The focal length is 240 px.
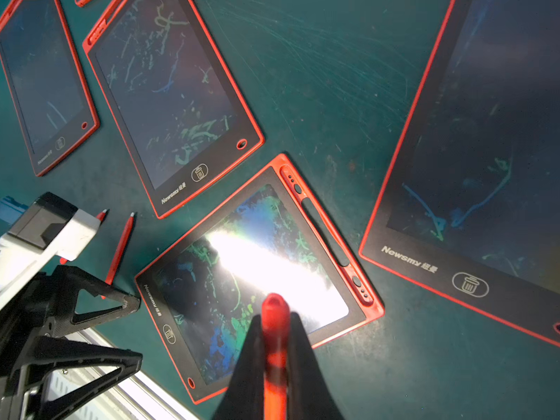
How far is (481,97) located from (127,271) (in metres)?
0.362

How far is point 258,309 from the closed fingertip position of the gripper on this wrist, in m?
0.136

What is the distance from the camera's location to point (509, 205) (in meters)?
0.160

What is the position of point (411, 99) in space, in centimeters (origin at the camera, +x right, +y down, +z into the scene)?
(9.4, -7.5, 17.0)

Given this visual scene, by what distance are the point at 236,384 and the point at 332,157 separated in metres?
0.159

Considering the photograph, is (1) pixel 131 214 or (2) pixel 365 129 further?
(1) pixel 131 214

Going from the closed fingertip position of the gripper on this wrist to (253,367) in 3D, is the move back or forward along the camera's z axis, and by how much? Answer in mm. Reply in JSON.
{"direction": "back", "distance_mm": 21}

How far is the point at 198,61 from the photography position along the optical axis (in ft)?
0.720

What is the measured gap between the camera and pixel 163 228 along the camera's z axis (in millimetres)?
252

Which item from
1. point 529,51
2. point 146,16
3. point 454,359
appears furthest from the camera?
point 146,16

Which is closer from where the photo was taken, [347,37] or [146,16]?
[347,37]

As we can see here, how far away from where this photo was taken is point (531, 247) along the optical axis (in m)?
0.159

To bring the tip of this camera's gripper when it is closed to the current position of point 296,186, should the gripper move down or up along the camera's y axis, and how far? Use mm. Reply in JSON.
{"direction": "up", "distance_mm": 67}

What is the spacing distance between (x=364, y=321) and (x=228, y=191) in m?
0.156

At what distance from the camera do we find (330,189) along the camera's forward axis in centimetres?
19.5

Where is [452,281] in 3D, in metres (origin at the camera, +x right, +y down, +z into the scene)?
(0.122, 0.047, 0.175)

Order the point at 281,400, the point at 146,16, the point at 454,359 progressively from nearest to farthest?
the point at 281,400, the point at 454,359, the point at 146,16

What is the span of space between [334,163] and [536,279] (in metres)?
0.146

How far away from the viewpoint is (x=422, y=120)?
0.170 metres

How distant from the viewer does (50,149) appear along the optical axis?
299 millimetres

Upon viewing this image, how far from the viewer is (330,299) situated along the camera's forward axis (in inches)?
7.96

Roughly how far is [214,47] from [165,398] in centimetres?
35.6

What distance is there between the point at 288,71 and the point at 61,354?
0.266 meters

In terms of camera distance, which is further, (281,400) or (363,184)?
(363,184)

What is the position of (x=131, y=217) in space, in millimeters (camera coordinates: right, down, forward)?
(-172, 8, 264)

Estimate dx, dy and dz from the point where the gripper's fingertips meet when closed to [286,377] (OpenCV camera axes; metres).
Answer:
(0.001, 0.006, -0.015)

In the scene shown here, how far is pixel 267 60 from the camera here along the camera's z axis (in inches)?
7.86
